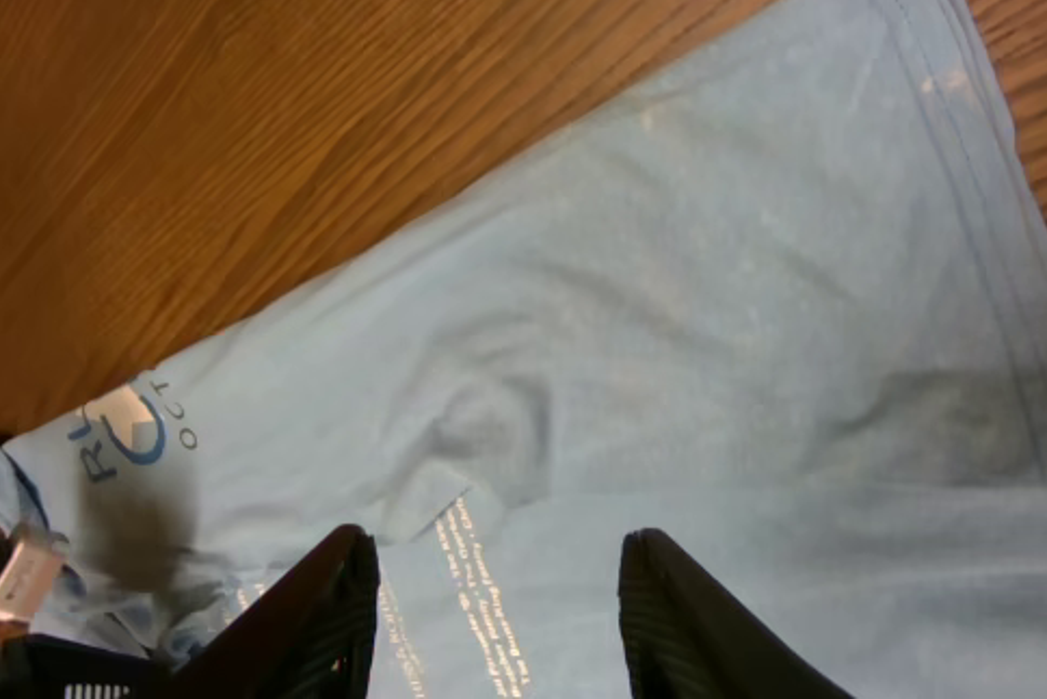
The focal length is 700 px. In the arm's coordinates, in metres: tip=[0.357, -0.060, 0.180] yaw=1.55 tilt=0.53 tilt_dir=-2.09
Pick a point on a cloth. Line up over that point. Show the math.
Cloth: at (721, 338)
Spot straight below the gripper: (732, 319)
Error right in the image ≈ -0.003 m
Error up in the image ≈ -0.008 m
Image right, in the arm's axes = (cos(yaw), sin(yaw)) = (cos(1.55), sin(1.55)) = (0.021, 1.000)
Image up, in the arm's axes = (-sin(yaw), cos(yaw)) = (-1.000, 0.021)
Move = error right · image right + error up · image up = -0.003 · (0.021, 1.000) + (-0.008) · (-1.000, 0.021) = (0.008, -0.003) m
New position = tip + move = (0.357, -0.060) + (0.008, -0.003) = (0.365, -0.063) m
Length of the move = √(0.008² + (-0.003)²) = 0.009 m
Lined up already (within 0.02 m)? 0.009 < 0.02, so yes
